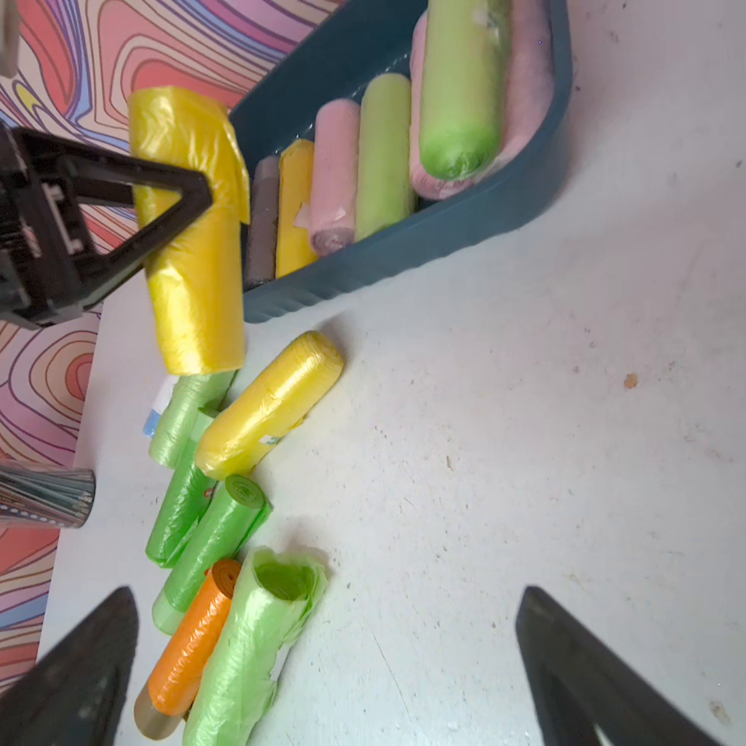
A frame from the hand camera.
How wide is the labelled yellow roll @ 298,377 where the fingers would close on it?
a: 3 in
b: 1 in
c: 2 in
c
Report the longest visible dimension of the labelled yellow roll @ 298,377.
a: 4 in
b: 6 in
b
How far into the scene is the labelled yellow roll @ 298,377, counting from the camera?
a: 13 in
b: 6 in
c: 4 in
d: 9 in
a
